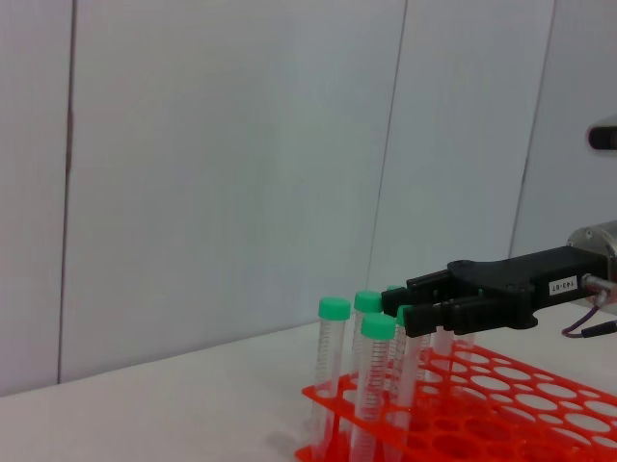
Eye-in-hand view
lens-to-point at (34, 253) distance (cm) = 46.3
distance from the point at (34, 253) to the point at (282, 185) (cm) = 25.8
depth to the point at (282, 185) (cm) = 62.5
